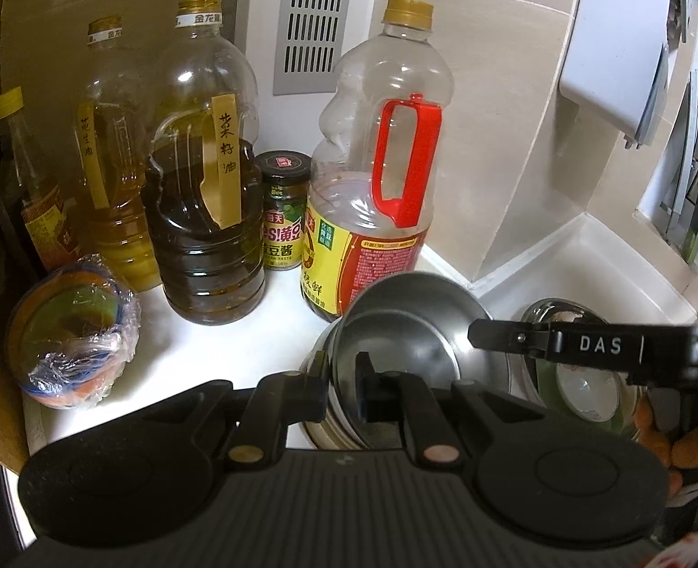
The red handle is less than 0.4 metres from camera, true? Not visible? Then just say 'n/a'.
Yes

Where in the image can you see a dark oil bottle? Not visible? Then just say 'n/a'.
column 205, row 218

Distance of the spot at pixel column 177, row 35 from the lens, in metres?
Approximately 0.160 metres

Where in the image can you see the plastic-wrapped bowl? Not visible? Then just say 'n/a'.
column 70, row 339

